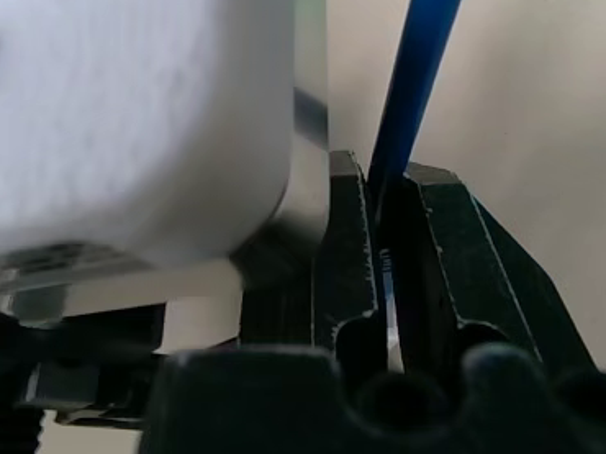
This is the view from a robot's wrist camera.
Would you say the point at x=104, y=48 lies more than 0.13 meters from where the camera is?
no
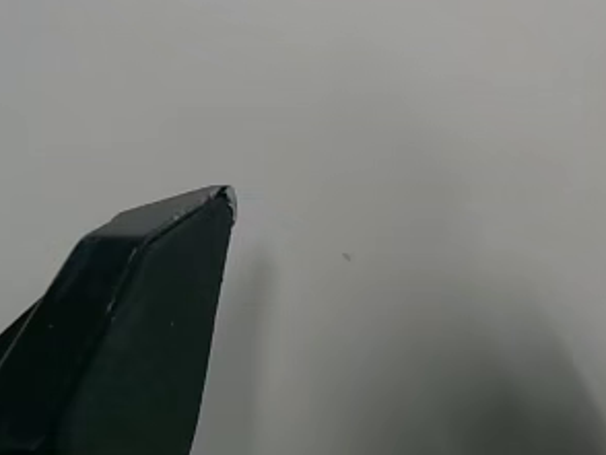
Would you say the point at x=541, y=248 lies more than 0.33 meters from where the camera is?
no
